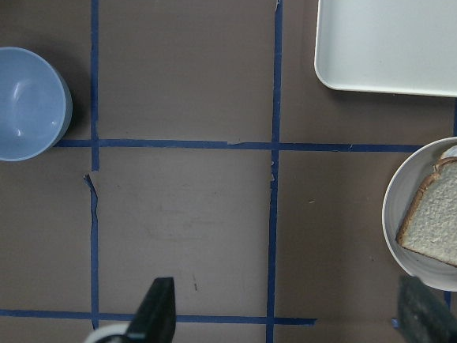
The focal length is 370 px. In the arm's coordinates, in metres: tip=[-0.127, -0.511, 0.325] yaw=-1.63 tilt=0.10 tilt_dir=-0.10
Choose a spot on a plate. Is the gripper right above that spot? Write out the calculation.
Plate: pixel (440, 276)
Going straight down, the gripper lands at: (265, 195)
Offset right in the image ≈ 0.231 m
Offset up in the image ≈ -0.111 m
Image right, in the arm's axes = (cos(yaw), sin(yaw)) = (cos(-1.63), sin(-1.63)) = (-0.059, -0.998)
Image up, in the arm's axes = (-sin(yaw), cos(yaw)) = (0.998, -0.059)
Move = offset right × image right + offset up × image up = 0.231 × (-0.059, -0.998) + (-0.111) × (0.998, -0.059) = (-0.124, -0.224) m
Target = tip + move = (-0.127, -0.511) + (-0.124, -0.224) = (-0.251, -0.735) m
Distance to move = √((-0.124)² + (-0.224)²) = 0.256 m
Lined up (within 0.02 m)? 0.256 ≥ 0.02, so no
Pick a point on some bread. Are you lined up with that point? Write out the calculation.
Bread: pixel (455, 216)
Going straight down, the gripper lands at: (265, 195)
Offset right in the image ≈ 0.235 m
Offset up in the image ≈ -0.027 m
Image right, in the arm's axes = (cos(yaw), sin(yaw)) = (cos(-1.63), sin(-1.63)) = (-0.059, -0.998)
Image up, in the arm's axes = (-sin(yaw), cos(yaw)) = (0.998, -0.059)
Move = offset right × image right + offset up × image up = 0.235 × (-0.059, -0.998) + (-0.027) × (0.998, -0.059) = (-0.041, -0.233) m
Target = tip + move = (-0.127, -0.511) + (-0.041, -0.233) = (-0.168, -0.744) m
Distance to move = √((-0.041)² + (-0.233)²) = 0.237 m
Lined up (within 0.02 m)? 0.237 ≥ 0.02, so no
